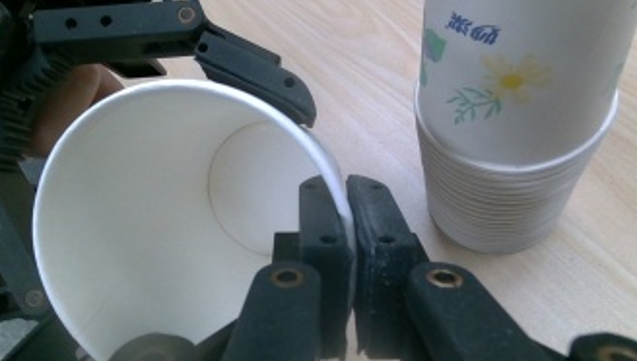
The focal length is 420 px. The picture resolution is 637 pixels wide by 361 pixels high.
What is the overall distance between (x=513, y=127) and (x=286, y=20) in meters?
0.29

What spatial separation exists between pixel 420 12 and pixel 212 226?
25.9cm

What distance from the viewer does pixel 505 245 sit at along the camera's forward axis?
224 mm

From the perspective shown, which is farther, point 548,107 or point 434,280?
point 548,107

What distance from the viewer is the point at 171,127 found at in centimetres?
11.6

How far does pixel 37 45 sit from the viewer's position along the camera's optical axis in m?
0.12

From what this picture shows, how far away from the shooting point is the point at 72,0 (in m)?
0.13

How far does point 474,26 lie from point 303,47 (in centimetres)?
25.9

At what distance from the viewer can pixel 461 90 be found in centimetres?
13.6

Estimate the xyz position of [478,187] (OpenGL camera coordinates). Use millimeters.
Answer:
(64, -3, -172)

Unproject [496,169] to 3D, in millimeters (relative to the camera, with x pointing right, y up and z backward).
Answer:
(65, 4, -156)

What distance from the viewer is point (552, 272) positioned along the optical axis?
0.23m

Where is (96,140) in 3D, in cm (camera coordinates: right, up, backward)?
(-5.1, 0.9, -9.5)

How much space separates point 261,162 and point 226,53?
46 millimetres

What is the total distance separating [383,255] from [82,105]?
122 mm

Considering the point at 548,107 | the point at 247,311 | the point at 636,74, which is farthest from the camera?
the point at 636,74

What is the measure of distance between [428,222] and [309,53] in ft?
0.58

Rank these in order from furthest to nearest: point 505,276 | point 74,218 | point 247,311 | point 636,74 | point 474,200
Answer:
point 636,74
point 505,276
point 474,200
point 74,218
point 247,311

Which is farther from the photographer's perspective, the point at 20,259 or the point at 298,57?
the point at 298,57

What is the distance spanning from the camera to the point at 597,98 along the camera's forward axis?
0.13 meters

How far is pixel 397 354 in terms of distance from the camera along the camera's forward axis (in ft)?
0.27

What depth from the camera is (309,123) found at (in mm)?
130
